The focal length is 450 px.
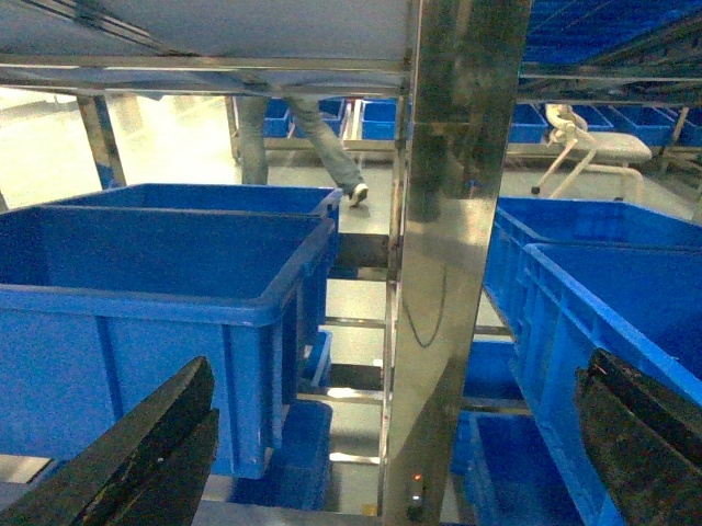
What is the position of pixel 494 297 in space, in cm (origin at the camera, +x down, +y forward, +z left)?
(4.4, 80.2, -24.6)

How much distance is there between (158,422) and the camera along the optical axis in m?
0.078

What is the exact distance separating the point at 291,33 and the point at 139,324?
0.246 metres

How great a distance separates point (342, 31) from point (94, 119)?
2.798ft

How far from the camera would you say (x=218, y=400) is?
35.8 centimetres

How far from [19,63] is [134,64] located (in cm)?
12.3

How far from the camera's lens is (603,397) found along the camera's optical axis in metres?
0.090

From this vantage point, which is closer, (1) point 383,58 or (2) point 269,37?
(2) point 269,37

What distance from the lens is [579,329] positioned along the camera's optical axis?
0.376m

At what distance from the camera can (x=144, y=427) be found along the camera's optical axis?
0.076 metres

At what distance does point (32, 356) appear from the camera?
36.1 cm

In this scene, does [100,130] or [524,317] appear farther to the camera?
[100,130]

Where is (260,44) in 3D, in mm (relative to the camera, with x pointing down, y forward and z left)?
(-185, 356, 79)

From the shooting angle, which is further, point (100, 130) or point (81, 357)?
point (100, 130)

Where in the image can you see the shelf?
(450,275)

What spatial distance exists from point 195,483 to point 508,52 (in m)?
0.164

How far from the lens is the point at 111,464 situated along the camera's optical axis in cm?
6.9

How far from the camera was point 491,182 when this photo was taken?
0.180 m
